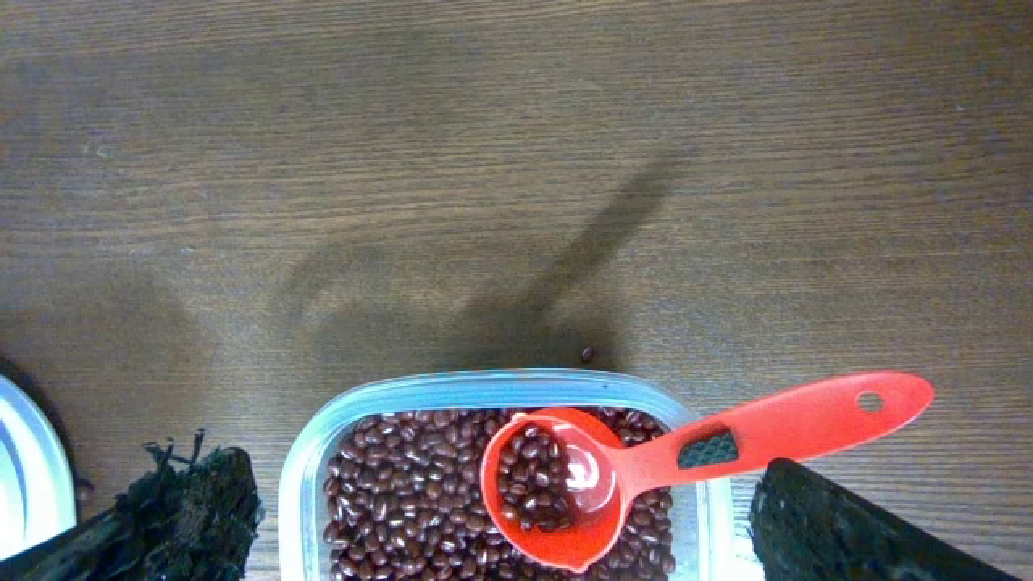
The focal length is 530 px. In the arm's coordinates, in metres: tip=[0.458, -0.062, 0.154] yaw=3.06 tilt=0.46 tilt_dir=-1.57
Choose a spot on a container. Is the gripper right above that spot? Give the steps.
Container: at (514, 388)
Going straight down, the gripper lands at: (523, 395)
Gap right in the picture ≈ -0.003 m
Gap up in the picture ≈ 0.003 m
Picture right, in the arm's axes = (cos(yaw), sin(yaw)) = (cos(3.06), sin(3.06)) = (-0.997, 0.082)
Picture up, in the arm's axes = (-sin(yaw), cos(yaw)) = (-0.082, -0.997)
Move = gap right * picture right + gap up * picture up = -0.003 * (-0.997, 0.082) + 0.003 * (-0.082, -0.997) = (0.003, -0.003) m
Goal = tip + move = (0.458, -0.062) + (0.003, -0.003) = (0.461, -0.065) m
Distance to move = sqrt(0.003^2 + (-0.003)^2) = 0.004 m
Lined up (within 0.02 m)? 0.004 < 0.02, so yes
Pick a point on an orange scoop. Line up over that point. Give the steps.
Orange scoop: at (809, 422)
Going straight down, the gripper lands at: (523, 395)
Gap right in the picture ≈ 0.078 m
Gap up in the picture ≈ 0.001 m
Picture right, in the arm's axes = (cos(yaw), sin(yaw)) = (cos(3.06), sin(3.06)) = (-0.997, 0.082)
Picture up, in the arm's axes = (-sin(yaw), cos(yaw)) = (-0.082, -0.997)
Move = gap right * picture right + gap up * picture up = 0.078 * (-0.997, 0.082) + 0.001 * (-0.082, -0.997) = (-0.078, 0.005) m
Goal = tip + move = (0.458, -0.062) + (-0.078, 0.005) = (0.380, -0.057) m
Distance to move = sqrt((-0.078)^2 + 0.005^2) = 0.078 m
Already lined up (within 0.02 m)? 0.078 >= 0.02, so no
